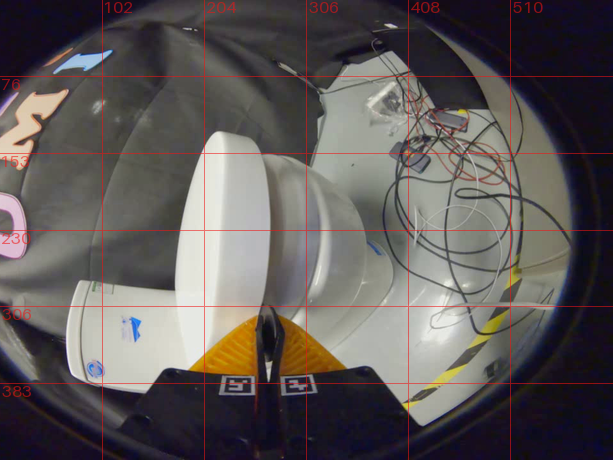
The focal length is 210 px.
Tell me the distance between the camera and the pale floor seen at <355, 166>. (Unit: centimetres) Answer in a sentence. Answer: The pale floor seen at <355, 166> sits about 66.9 centimeters away.
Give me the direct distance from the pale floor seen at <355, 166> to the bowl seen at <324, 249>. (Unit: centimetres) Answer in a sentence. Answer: My estimate is 57.1 centimeters.
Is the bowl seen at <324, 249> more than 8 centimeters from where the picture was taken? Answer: yes
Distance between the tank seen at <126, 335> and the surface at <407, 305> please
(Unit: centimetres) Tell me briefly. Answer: 65.3 centimeters or so.
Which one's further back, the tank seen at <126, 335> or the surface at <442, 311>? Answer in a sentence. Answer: The more distant is the surface at <442, 311>.
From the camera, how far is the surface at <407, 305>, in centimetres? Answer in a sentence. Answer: Its depth is about 44.9 centimeters.
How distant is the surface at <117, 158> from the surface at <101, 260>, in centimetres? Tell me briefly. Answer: About 39.2 centimeters, straight-line.
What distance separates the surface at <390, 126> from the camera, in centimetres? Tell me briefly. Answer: Close to 58.7 centimeters.
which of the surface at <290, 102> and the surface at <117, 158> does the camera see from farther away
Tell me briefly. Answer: Probably the surface at <290, 102>.
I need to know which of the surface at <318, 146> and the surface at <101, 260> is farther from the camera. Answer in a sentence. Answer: That would be the surface at <318, 146>.
